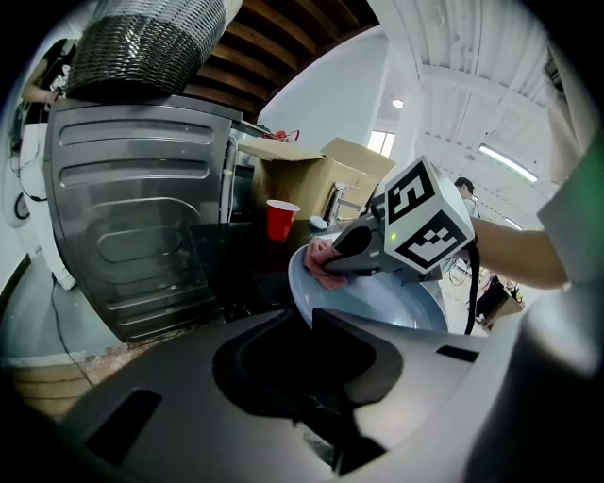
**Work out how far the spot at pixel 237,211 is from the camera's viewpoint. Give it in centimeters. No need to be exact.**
133 centimeters.

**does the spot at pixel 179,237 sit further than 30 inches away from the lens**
No.

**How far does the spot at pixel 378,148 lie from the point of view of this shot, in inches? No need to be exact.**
131 inches.

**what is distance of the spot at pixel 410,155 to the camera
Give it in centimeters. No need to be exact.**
135 centimeters.

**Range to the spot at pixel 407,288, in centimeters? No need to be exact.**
23 centimeters.

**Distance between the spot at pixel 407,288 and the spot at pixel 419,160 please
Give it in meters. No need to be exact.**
0.22 meters.

